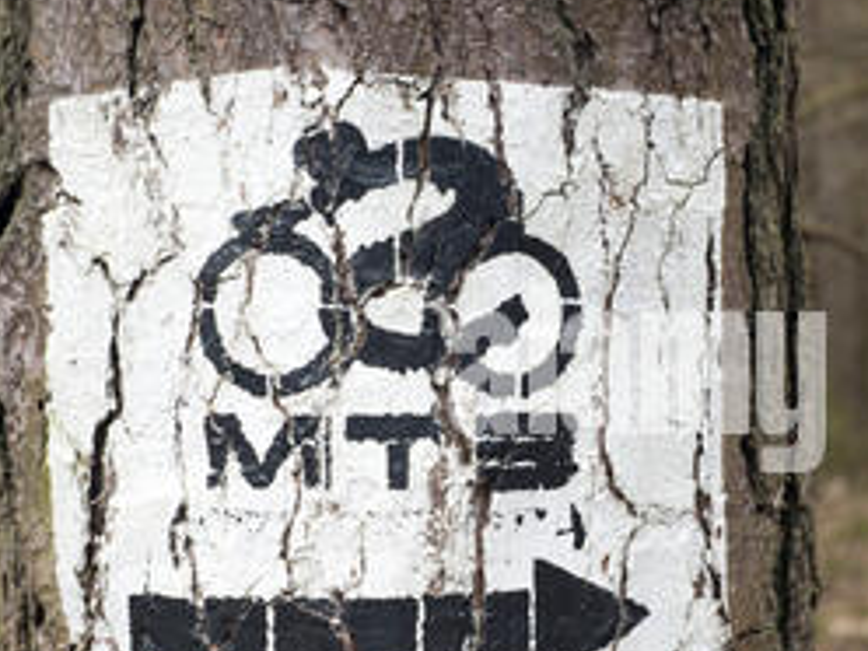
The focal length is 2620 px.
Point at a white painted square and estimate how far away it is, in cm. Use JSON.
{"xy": [355, 505], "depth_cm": 79.9}
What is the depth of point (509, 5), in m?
0.808
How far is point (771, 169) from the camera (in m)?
0.869
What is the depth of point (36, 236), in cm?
84.0
